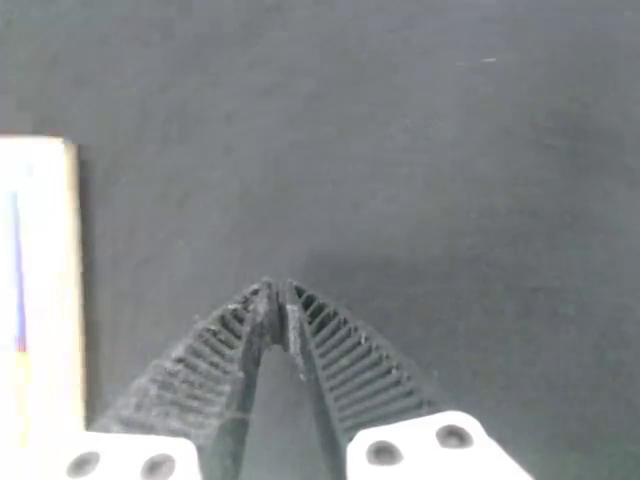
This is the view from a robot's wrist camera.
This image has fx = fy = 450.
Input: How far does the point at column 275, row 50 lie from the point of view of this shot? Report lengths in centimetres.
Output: ~14.1 centimetres.
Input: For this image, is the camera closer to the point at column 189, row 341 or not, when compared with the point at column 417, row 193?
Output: Yes.
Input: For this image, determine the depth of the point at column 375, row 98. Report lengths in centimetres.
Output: ~14.3 centimetres.
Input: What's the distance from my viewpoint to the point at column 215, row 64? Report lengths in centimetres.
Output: ~14.0 centimetres.
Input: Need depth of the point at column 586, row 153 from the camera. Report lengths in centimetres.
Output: ~14.7 centimetres.
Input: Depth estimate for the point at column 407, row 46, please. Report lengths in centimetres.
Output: ~14.4 centimetres.
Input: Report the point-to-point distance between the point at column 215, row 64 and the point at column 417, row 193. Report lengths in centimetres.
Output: ~7.5 centimetres.
